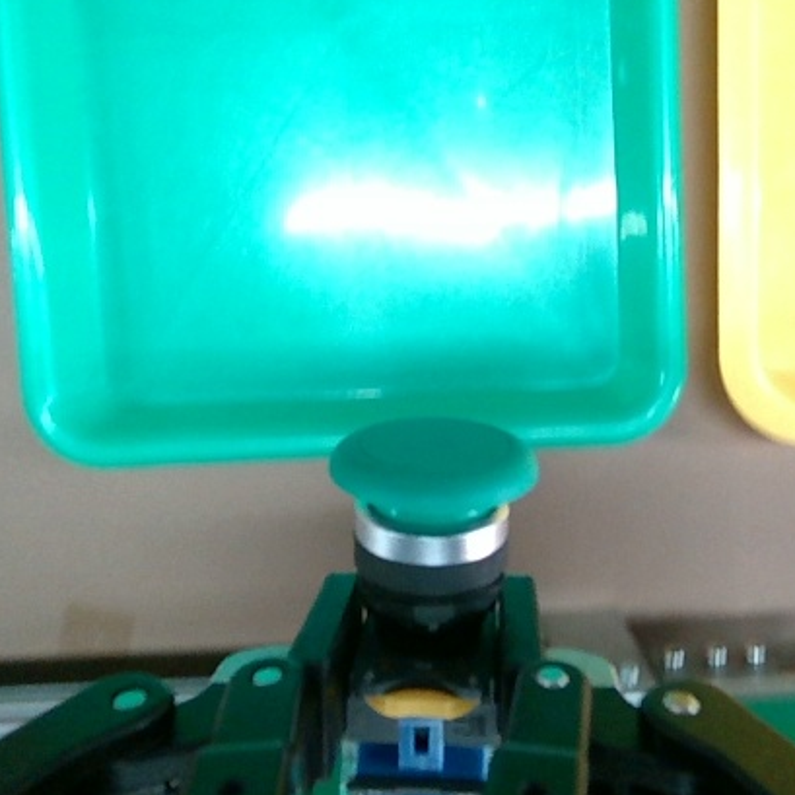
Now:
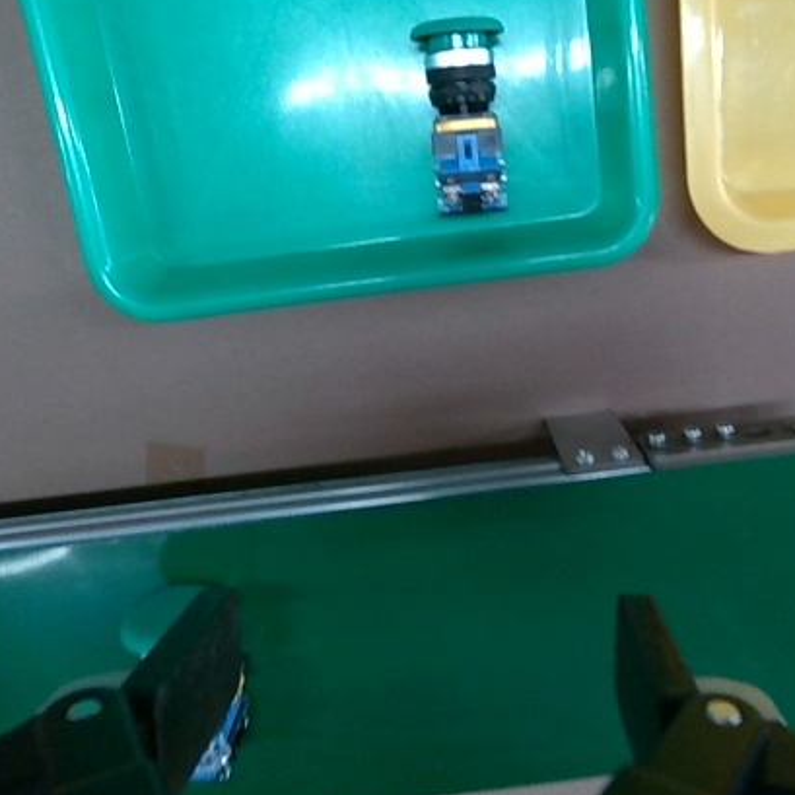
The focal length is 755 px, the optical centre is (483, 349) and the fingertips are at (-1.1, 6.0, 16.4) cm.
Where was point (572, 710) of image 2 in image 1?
out of view
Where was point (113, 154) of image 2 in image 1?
[76, 274]
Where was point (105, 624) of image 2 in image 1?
out of view
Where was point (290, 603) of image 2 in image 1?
out of view
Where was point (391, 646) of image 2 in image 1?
out of view
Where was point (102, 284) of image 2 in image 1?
[39, 419]
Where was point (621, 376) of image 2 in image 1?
[630, 568]
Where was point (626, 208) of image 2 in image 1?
[648, 383]
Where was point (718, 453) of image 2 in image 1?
[747, 687]
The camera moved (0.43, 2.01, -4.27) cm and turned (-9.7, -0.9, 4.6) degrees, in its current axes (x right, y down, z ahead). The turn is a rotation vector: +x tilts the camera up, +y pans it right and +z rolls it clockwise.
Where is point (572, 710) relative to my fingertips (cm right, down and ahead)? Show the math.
Match in image 1: out of view, so can't triangulate
Depth ≈ 33.5 cm
Right of the camera ≈ 4.0 cm
Down from the camera ≈ 16.2 cm
From the fingertips = (right, down, depth) - fingertips = (4.0, 16.2, 33.5) - (-1.1, 6.0, 16.4) = (5.1, 10.2, 17.1) cm
Between the fingers? no
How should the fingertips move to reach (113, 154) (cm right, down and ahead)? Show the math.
Match in image 1: (76, 274)
Lens distortion: small
Without the rotation = (76, 274) rotated by (9.7, 0.9, -4.6) degrees = (70, 176)
Shift in x = 70 - 113 = -43 px
Pixels from centre = 70 - 483 = -413 px
Depth = (focal length × move right - pixels from centre × move ahead) / shift = (755 × 0.43 - (-413) × (-4.27)) / (-43) = (324.65 - 1763.51) / (-43) = -1438.86 / (-43) = 33.5 cm
Right of the camera ≈ -16.6 cm
Down from the camera ≈ -8.7 cm
From the fingertips = (right, down, depth) - fingertips = (-16.6, -8.7, 33.5) - (-1.1, 6.0, 16.4) = (-15.5, -14.7, 17.1) cm
Between the fingers? no
